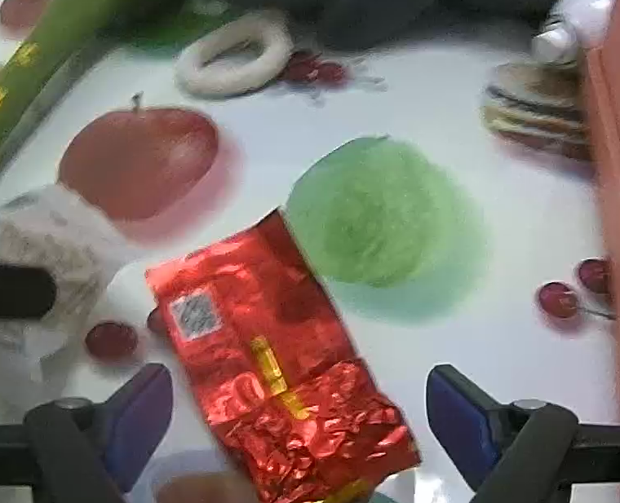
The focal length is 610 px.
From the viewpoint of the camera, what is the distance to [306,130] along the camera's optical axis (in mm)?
303

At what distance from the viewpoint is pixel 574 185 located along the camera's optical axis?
27.4 centimetres

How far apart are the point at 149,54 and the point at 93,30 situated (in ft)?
0.127

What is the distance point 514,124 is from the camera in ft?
1.000

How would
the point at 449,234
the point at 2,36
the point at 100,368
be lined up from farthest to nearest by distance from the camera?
the point at 2,36 > the point at 449,234 > the point at 100,368

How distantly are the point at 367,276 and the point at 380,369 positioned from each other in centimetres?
4.2

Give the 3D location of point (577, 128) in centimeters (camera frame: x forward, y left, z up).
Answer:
(30.1, -14.4, 6.6)

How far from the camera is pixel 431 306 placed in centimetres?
23.2

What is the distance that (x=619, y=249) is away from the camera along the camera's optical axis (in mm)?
223

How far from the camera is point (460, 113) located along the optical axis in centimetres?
31.0

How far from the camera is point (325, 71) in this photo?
33.5 cm

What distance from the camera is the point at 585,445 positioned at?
0.084 metres

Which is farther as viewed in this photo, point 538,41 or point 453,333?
point 538,41

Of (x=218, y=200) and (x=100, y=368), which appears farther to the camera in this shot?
(x=218, y=200)

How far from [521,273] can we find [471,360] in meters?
0.049

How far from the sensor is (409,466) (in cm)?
17.5

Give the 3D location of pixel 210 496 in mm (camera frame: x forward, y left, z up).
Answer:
(186, 33, -81)

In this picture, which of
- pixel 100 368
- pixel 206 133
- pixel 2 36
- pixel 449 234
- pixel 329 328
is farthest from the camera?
pixel 2 36

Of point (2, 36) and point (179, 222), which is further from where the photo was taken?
point (2, 36)

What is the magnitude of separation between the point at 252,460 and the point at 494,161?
0.188m

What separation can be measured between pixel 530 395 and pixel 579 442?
129 mm

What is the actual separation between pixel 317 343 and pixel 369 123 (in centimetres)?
15.9

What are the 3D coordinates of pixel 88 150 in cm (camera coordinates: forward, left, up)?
(29.9, 11.5, 5.2)
